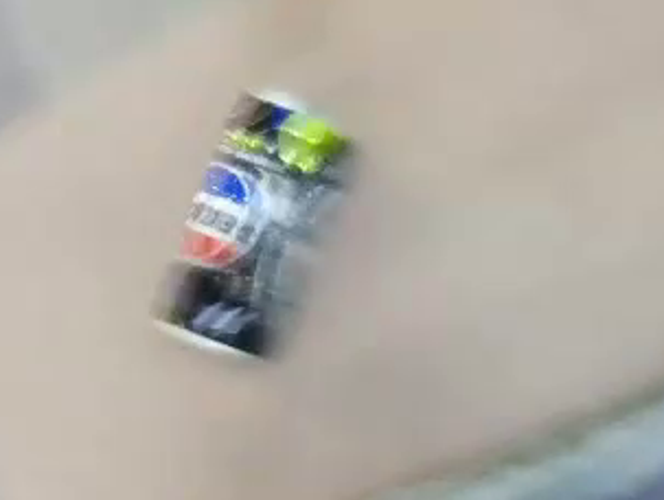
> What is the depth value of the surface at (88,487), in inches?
14 inches
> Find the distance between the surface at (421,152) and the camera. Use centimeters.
37 centimeters
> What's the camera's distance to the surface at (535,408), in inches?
14 inches
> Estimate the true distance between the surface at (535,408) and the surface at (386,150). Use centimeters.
14 centimeters
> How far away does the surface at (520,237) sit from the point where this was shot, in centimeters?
36 centimeters
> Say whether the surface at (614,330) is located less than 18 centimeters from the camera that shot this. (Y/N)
N
